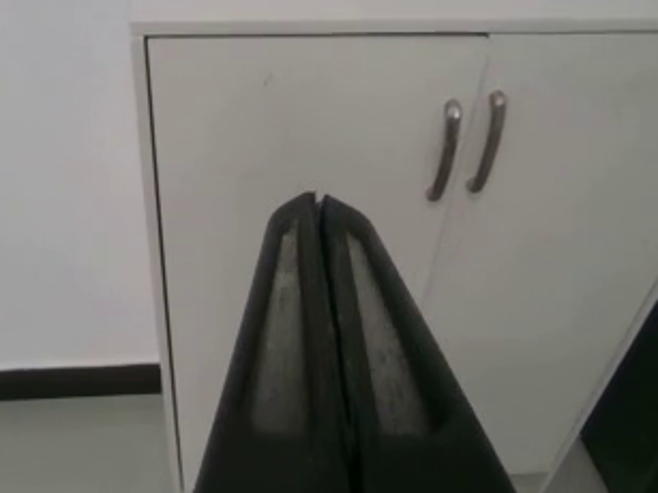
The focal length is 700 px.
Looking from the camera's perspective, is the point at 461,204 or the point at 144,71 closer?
the point at 144,71

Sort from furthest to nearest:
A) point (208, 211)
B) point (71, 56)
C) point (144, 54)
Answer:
point (71, 56), point (208, 211), point (144, 54)

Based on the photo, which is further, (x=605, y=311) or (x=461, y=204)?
(x=605, y=311)

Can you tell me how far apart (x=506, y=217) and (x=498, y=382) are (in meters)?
0.268

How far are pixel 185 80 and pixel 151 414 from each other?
2.703 ft

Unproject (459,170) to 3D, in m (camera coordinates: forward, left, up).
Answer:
(0.622, -0.111, 0.066)

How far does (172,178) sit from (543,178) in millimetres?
333

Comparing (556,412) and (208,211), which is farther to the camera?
(556,412)

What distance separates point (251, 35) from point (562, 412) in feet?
2.227

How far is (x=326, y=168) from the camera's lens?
58.6 centimetres

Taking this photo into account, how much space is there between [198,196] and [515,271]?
0.341 meters

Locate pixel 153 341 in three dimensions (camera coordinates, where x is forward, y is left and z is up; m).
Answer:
(1.142, 0.295, -0.158)

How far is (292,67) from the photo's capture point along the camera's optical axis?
0.516m

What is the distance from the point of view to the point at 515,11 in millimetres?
544

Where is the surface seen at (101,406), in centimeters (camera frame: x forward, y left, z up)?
(118.2, 39.7, -27.7)

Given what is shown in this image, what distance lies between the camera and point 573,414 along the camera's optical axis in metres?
0.942

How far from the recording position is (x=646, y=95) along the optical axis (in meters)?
0.614

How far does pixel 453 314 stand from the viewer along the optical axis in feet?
2.489

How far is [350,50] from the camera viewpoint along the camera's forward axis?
0.518 metres

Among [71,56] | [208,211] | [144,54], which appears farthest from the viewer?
[71,56]

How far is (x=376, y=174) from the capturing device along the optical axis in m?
0.601

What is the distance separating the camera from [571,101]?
0.602 m

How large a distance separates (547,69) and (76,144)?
1.895ft
